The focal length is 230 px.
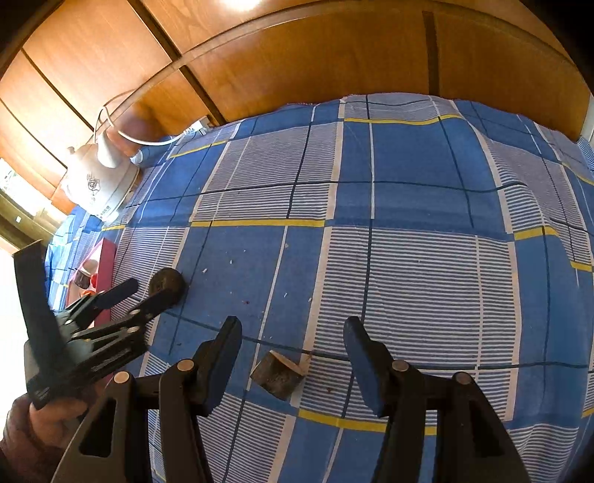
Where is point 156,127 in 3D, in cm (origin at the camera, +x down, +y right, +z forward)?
(-29.8, -30.7, 38.6)

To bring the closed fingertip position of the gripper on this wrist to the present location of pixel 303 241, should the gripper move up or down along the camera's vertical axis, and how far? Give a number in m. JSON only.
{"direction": "up", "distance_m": 0.052}

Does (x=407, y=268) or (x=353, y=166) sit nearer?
(x=407, y=268)

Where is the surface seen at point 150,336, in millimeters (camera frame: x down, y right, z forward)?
(86, -159, 211)

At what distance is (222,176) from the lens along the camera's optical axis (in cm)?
27.9

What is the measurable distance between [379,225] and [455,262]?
72mm

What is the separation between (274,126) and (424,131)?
0.204 metres

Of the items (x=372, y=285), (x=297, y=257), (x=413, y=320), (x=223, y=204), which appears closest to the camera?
(x=413, y=320)

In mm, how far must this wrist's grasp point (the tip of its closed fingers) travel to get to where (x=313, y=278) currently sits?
59

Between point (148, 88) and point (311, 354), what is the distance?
0.519 metres

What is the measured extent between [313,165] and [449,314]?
0.635ft

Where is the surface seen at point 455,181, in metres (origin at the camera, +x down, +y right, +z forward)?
(-0.074, 0.155, 0.167)

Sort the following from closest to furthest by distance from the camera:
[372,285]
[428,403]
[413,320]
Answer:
[428,403] < [413,320] < [372,285]

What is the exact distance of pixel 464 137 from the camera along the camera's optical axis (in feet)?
0.556

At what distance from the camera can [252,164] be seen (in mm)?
268

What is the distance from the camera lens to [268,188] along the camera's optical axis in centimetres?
23.7

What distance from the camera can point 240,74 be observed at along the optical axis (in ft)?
0.893

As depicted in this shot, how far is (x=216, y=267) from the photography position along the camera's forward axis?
21.9cm

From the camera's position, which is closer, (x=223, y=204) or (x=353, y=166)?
(x=353, y=166)

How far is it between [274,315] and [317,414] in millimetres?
84

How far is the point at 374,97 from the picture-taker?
0.826 ft

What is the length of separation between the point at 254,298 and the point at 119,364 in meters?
0.125

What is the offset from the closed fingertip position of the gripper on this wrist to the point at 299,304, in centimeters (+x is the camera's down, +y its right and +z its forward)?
(-0.2, 0.4, 4.7)

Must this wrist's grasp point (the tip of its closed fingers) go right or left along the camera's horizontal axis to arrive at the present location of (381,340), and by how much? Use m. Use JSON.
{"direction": "right", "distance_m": 0.060}

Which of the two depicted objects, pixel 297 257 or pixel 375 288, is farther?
pixel 297 257

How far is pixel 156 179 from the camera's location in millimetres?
354

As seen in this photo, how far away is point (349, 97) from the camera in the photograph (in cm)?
26.8
